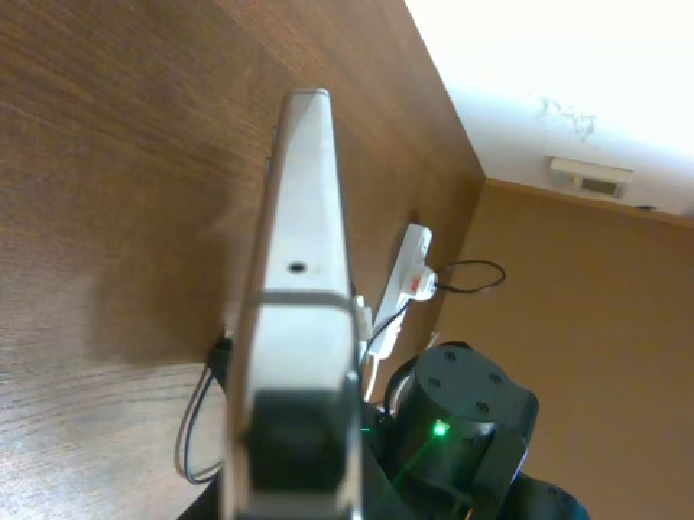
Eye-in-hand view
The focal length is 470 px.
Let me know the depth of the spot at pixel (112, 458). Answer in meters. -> 0.311 meters
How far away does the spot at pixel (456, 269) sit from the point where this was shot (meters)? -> 1.099 meters
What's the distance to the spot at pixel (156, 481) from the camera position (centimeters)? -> 36.2 centimeters
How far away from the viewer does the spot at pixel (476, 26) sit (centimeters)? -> 50.0 centimeters
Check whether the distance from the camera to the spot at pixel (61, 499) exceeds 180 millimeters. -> Yes
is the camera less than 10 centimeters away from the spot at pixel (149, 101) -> No
